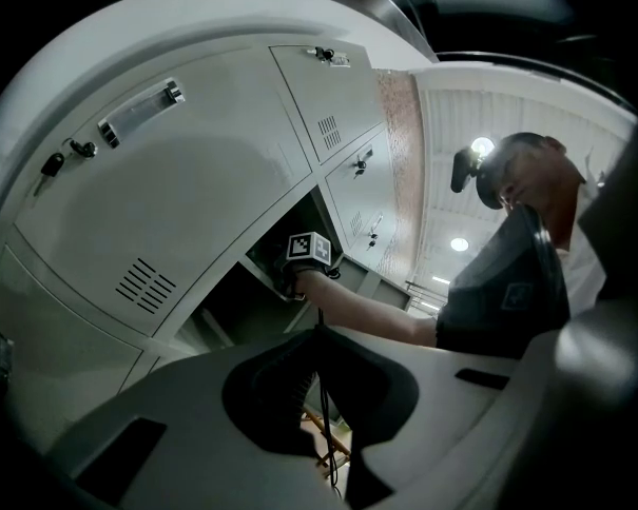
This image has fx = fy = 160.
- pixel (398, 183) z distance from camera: 1933 millimeters
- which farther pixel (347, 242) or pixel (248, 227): pixel (347, 242)
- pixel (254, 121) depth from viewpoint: 195 millimeters
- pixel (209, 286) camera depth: 225 millimeters
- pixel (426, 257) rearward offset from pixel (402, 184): 3012 millimeters
